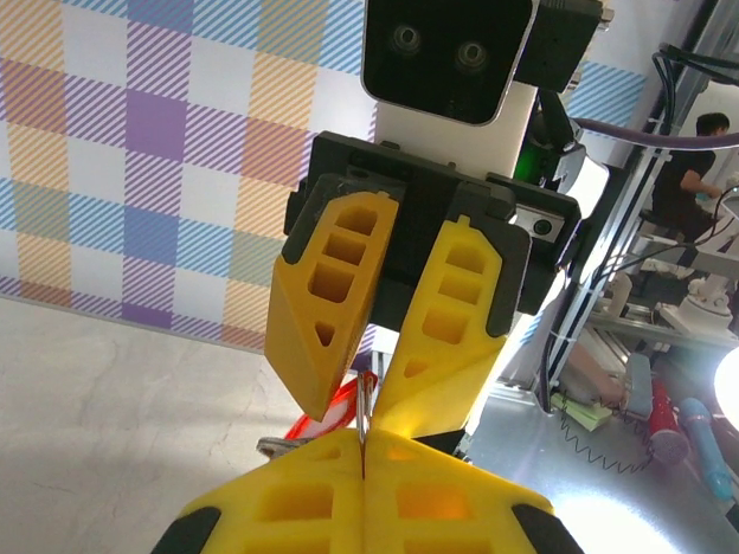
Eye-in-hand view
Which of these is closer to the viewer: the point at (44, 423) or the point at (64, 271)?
The point at (44, 423)
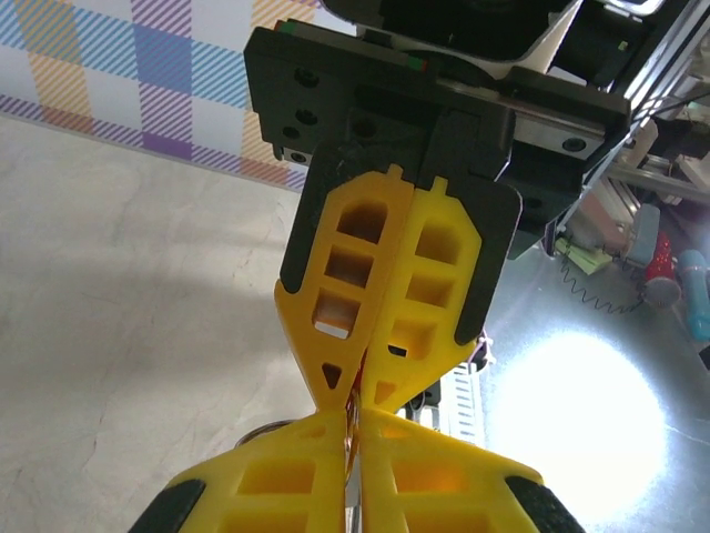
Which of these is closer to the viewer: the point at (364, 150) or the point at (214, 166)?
The point at (364, 150)
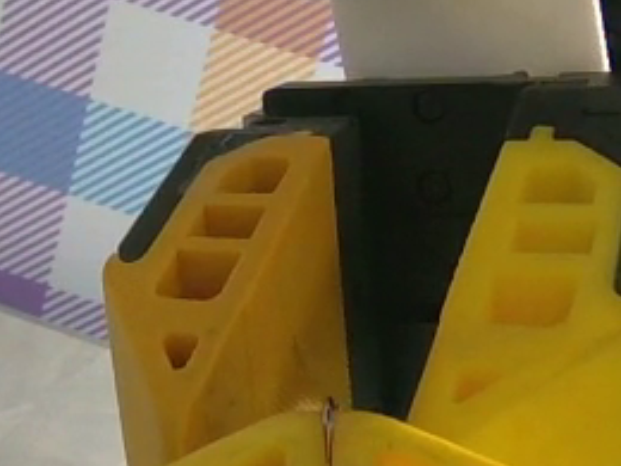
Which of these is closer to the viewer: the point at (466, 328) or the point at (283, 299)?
The point at (466, 328)
